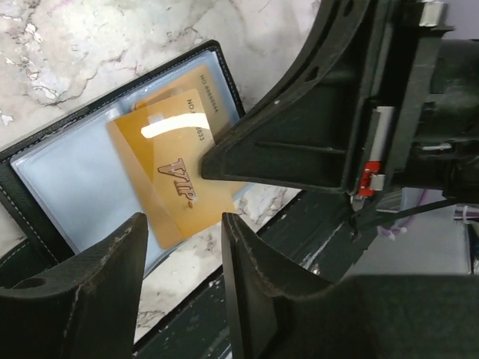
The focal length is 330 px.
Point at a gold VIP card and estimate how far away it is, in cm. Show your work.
Pixel: (161, 135)
Endpoints: (149, 100), (206, 227)
Size in pixels = √((206 - 149)² + (227 - 100)²) = 139 px
True size ≈ 8.6 cm
Distance = focal length × true size / size in pixels = 330 × 8.6 / 139 = 20.4 cm
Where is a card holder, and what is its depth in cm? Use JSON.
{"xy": [43, 250], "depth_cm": 16.1}
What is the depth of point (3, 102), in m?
0.150
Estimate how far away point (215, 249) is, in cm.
24.3
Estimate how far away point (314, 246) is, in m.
0.325
